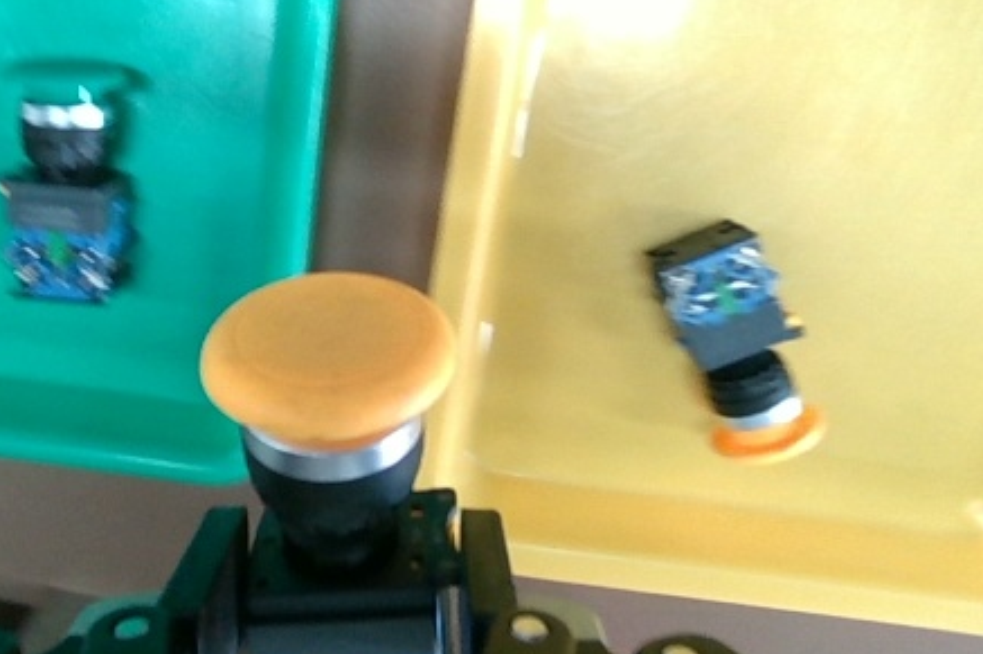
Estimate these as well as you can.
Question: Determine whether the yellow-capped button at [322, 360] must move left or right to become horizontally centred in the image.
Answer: right

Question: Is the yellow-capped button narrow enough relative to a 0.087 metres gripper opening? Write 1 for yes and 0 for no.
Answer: 1

